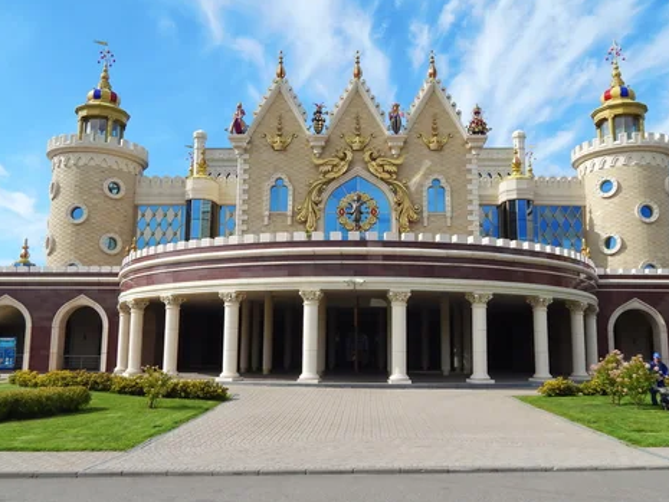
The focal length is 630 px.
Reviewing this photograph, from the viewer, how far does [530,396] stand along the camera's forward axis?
2573 centimetres

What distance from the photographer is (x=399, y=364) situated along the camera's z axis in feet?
95.7

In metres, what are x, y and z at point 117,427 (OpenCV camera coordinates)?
(-5.90, 4.81, 17.03)

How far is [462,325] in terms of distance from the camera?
125 ft

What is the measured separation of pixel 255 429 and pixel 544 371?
63.2 ft

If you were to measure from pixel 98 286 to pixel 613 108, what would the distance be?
40502 mm

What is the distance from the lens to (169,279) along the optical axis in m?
33.5

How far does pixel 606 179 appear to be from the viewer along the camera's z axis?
47.3 meters

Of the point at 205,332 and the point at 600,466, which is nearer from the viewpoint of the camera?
the point at 600,466

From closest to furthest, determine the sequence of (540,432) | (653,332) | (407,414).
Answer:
(540,432) → (407,414) → (653,332)

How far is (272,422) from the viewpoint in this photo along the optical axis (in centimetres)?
1863

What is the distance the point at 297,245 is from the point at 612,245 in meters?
27.5

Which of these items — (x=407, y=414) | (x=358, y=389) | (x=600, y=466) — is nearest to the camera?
(x=600, y=466)

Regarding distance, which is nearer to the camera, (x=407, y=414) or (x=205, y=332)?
(x=407, y=414)

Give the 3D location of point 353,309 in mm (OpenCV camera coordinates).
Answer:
(1297, 4079, 43154)

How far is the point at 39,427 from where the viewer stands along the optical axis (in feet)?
55.9

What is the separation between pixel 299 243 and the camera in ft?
100

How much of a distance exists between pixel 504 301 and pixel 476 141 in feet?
38.5

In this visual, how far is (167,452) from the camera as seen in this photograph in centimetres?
1402

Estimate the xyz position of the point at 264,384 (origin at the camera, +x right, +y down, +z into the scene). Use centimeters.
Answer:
(-329, 626, 2922)

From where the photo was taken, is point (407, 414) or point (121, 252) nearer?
point (407, 414)

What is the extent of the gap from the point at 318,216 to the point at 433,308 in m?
9.85

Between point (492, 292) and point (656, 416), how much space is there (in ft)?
39.9
